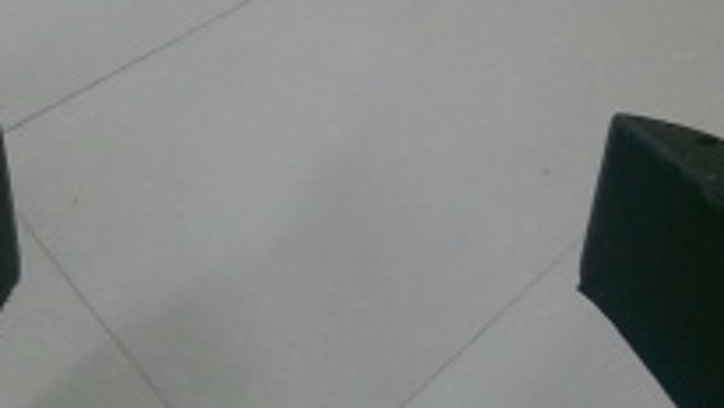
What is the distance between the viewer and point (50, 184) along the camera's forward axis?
145 mm

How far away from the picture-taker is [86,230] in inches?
5.61

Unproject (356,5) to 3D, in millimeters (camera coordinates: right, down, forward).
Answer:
(-2, -49, 192)

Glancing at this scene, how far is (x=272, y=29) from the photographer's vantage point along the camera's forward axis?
0.592 ft

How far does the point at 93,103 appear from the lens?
157 millimetres

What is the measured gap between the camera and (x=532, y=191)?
0.584 feet

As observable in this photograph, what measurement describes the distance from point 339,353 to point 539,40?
10.2 centimetres

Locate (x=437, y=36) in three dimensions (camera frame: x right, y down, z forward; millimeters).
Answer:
(18, -41, 194)

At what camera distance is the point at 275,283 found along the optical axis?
0.489 ft

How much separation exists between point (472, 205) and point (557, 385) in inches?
1.63

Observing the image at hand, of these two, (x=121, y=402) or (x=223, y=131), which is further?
(x=223, y=131)

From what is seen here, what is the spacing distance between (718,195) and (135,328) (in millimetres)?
96

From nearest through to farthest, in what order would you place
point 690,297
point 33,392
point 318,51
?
point 690,297
point 33,392
point 318,51

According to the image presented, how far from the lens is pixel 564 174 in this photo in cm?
18.3

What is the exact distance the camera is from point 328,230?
15.8 centimetres

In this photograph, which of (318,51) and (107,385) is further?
(318,51)

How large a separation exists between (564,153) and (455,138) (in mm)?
26

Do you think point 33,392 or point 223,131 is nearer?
point 33,392

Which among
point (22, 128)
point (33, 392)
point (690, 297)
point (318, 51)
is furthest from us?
point (318, 51)

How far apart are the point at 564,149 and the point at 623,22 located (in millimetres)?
49

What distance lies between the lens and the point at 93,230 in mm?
143

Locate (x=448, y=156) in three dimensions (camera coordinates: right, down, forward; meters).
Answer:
(0.019, -0.010, 0.176)

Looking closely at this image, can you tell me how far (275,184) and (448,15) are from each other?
0.229 ft
